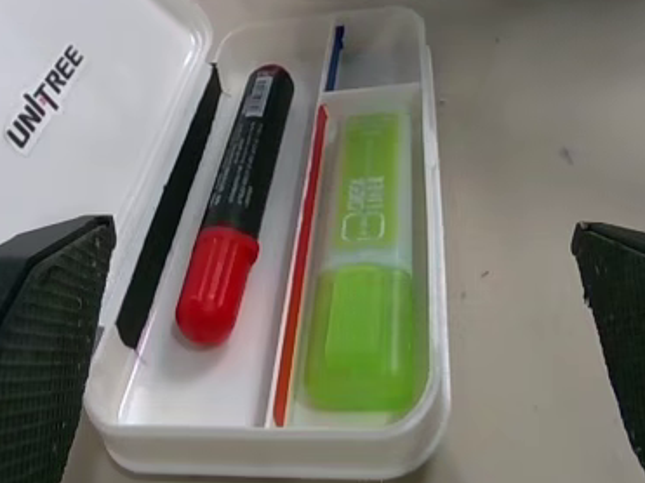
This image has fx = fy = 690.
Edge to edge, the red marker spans 17 mm.
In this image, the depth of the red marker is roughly 212 mm.
